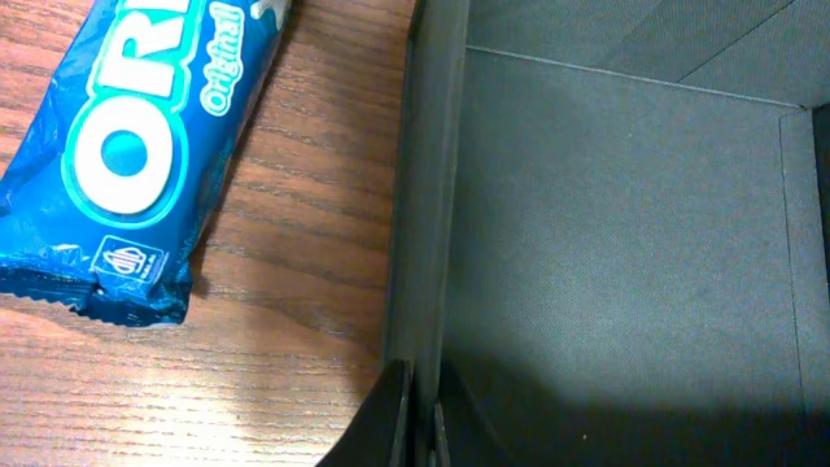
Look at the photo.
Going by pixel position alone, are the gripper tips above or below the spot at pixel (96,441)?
above
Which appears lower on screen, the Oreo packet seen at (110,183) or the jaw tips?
the jaw tips
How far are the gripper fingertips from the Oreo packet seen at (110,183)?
90 mm
